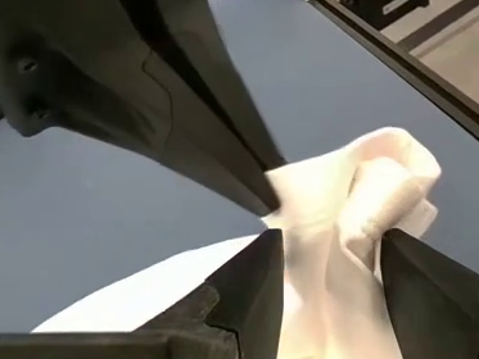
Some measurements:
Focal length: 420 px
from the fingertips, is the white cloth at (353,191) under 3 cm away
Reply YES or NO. YES
